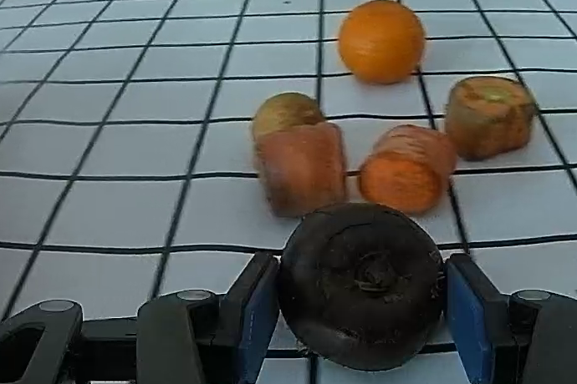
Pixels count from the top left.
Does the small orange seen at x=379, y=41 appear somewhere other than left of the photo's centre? yes
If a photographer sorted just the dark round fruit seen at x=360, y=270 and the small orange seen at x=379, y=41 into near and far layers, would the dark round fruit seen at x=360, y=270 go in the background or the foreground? the foreground
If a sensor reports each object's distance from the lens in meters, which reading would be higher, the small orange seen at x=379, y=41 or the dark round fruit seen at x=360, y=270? the small orange
